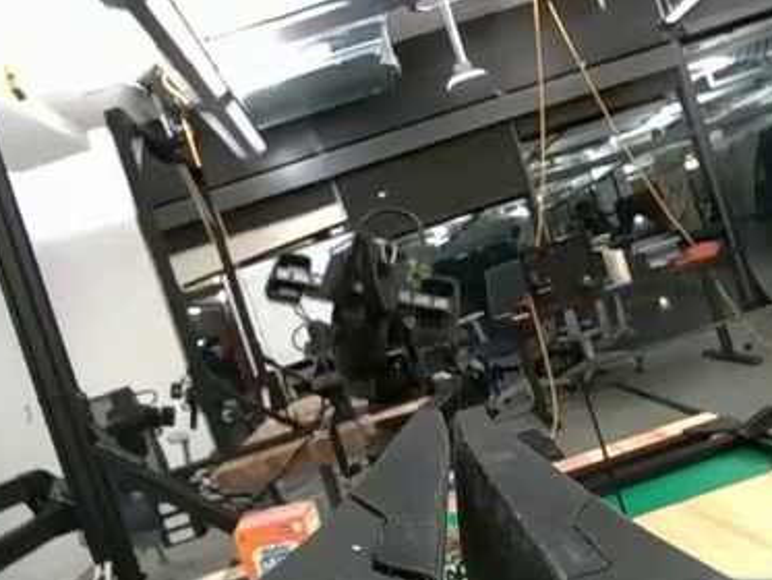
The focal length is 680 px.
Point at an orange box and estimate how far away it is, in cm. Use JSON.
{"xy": [270, 533], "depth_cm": 63.2}
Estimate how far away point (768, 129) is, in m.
4.184
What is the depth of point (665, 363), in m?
4.159
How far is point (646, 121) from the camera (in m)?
4.413
